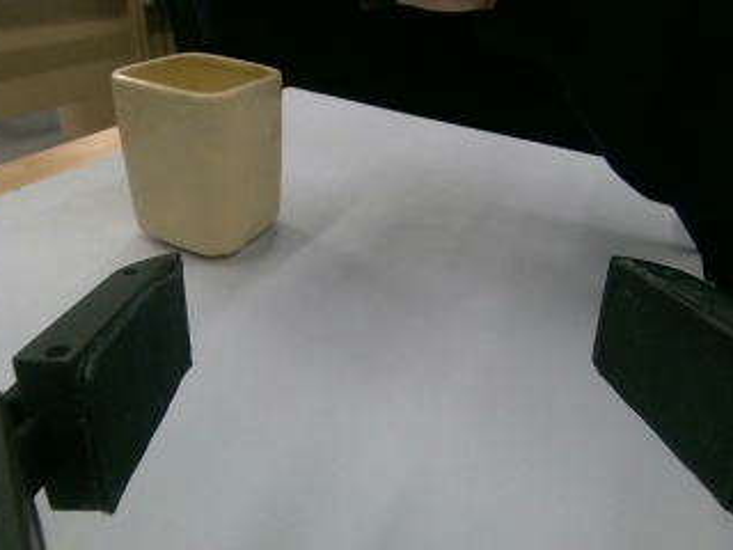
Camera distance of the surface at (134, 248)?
13.1 in
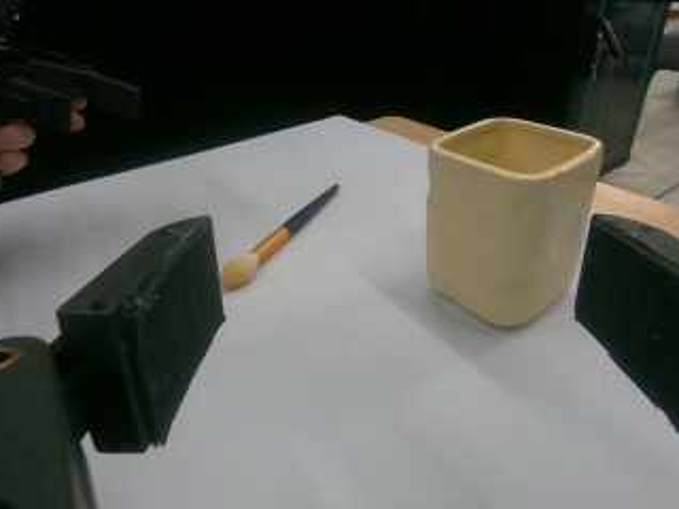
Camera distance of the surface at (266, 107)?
36.9 in
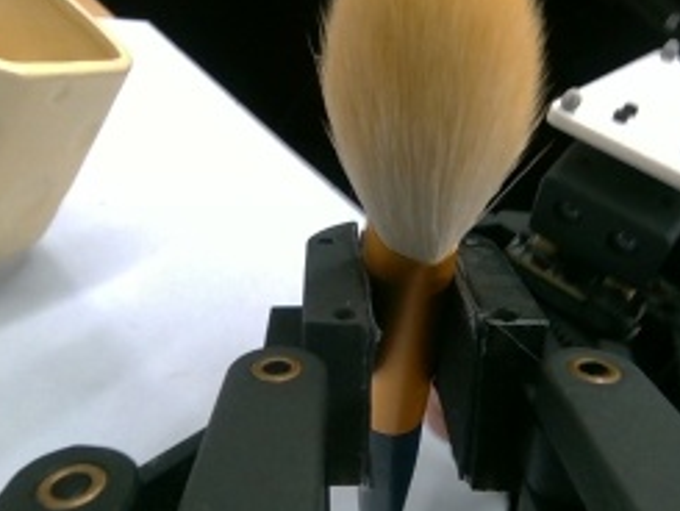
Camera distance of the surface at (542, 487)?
3.0 in
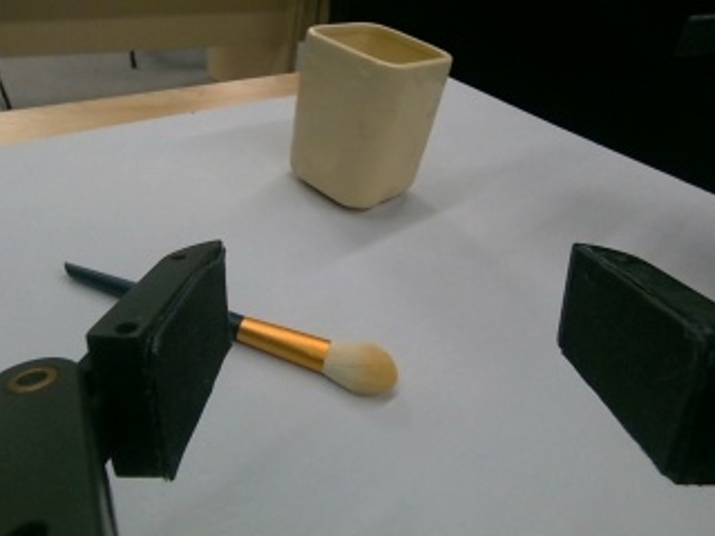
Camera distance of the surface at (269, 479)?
7.8 in
